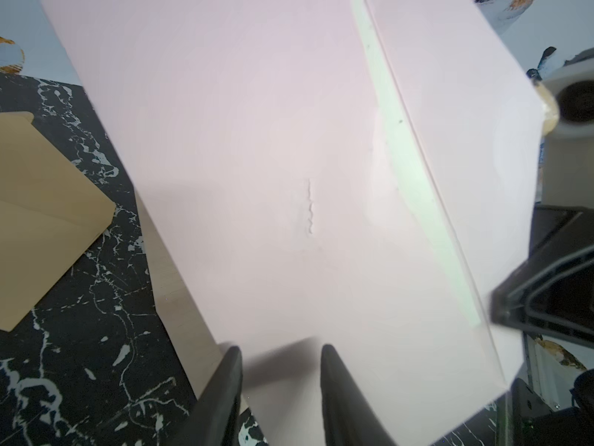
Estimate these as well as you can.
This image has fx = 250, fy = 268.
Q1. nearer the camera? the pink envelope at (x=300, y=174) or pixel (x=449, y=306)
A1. The pink envelope at (x=300, y=174).

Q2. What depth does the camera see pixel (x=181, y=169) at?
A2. About 7.7 centimetres.

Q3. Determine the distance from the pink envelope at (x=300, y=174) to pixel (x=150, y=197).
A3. About 5.0 centimetres.

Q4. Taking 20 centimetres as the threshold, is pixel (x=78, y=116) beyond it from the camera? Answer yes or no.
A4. Yes.

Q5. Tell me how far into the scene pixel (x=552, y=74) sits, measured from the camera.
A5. About 12.4 centimetres.

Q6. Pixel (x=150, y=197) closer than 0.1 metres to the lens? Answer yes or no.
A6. Yes.

